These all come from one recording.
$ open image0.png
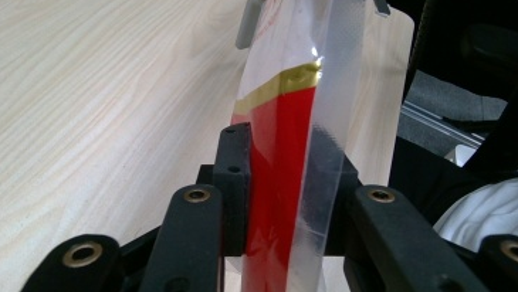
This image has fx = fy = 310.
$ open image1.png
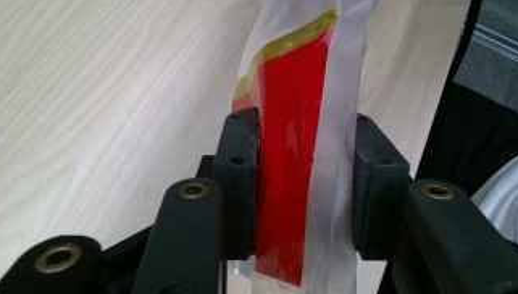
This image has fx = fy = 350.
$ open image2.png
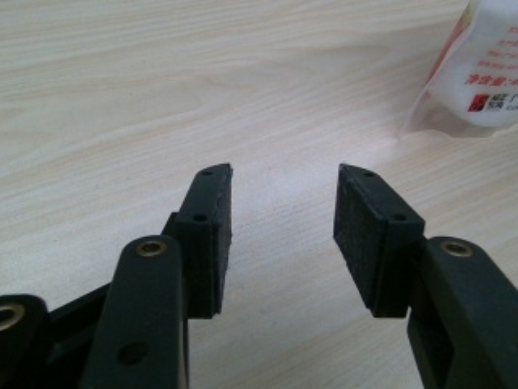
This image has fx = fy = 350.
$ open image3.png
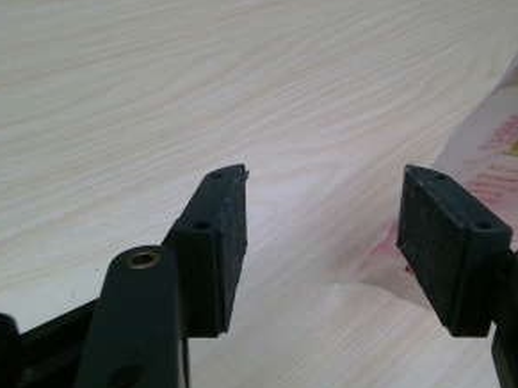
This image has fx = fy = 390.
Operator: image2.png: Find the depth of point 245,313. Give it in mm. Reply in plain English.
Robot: 135 mm from the camera.
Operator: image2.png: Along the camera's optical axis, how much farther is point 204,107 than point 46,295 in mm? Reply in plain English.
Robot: Roughly 53 mm farther from the camera.
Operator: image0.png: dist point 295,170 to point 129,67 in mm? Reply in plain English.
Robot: My estimate is 292 mm.
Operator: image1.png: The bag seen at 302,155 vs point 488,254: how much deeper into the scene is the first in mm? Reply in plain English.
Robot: 31 mm.
